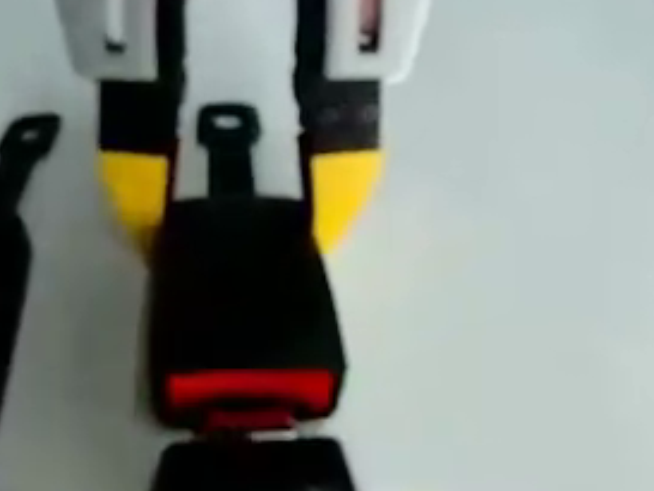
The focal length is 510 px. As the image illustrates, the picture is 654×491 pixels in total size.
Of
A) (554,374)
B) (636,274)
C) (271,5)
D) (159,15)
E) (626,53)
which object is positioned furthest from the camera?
(626,53)

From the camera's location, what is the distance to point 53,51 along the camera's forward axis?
10.47 inches

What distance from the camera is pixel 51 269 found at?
0.17m

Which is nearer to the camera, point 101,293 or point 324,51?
point 324,51

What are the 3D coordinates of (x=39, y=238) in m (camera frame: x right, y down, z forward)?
(-0.111, -0.005, 0.175)

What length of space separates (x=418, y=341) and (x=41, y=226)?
151 mm

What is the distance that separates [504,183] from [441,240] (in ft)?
0.21

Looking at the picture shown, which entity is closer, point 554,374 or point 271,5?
point 554,374

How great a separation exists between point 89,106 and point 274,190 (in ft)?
0.36

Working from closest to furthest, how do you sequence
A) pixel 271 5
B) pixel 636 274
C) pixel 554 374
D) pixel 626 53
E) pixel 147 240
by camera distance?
pixel 147 240, pixel 554 374, pixel 636 274, pixel 271 5, pixel 626 53

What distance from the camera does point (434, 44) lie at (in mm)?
343

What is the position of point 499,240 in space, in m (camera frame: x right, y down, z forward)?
(0.078, -0.003, 0.220)

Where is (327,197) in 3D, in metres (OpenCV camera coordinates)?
(0.000, -0.015, 0.155)

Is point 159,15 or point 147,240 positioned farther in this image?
point 147,240

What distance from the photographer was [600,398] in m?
0.18

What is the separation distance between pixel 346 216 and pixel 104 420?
99 millimetres

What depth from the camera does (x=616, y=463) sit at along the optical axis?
159 millimetres

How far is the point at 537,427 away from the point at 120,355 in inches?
5.81

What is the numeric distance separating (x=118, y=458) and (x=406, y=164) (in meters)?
0.18

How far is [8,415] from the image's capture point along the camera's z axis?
0.422ft

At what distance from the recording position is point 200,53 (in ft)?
0.92

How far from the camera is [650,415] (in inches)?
6.95

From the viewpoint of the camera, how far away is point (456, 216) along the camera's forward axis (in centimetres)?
22.4
